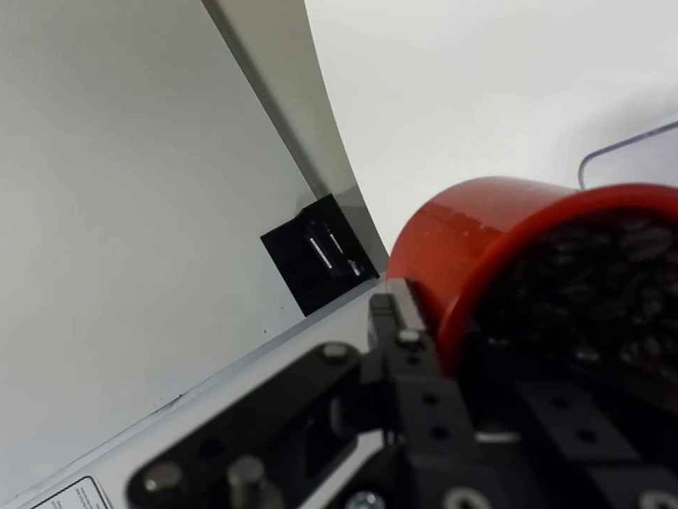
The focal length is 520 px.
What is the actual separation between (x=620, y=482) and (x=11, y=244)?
46.02 inches

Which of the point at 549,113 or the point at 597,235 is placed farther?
the point at 549,113

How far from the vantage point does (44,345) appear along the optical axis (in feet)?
3.468

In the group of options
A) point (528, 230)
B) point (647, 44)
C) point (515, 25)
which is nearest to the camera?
point (528, 230)

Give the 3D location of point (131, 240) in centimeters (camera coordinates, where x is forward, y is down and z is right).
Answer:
(108.9, -2.9, -44.2)

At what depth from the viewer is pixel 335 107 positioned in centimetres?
48.2

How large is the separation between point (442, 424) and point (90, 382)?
3.837ft

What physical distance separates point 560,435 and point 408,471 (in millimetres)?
29

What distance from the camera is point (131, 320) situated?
1.108 meters

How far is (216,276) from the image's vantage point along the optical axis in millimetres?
1159

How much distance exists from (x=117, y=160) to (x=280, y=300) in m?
0.466

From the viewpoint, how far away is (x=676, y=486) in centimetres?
7.8

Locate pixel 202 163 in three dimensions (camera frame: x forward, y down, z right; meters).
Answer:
(1.118, -0.197, -0.297)

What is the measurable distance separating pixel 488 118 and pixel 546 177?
0.049 meters

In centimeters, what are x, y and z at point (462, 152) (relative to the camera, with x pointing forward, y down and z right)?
(34.8, -6.8, 8.2)

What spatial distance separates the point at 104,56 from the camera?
1.023 metres

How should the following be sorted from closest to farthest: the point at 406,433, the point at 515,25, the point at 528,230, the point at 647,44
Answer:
the point at 406,433 < the point at 528,230 < the point at 647,44 < the point at 515,25

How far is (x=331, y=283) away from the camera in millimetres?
1246

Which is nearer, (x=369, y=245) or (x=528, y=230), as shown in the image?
(x=528, y=230)

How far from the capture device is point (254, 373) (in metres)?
1.213

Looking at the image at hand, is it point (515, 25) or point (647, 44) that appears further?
point (515, 25)

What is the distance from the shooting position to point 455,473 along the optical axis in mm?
77

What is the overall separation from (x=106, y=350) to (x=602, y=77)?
1100 mm
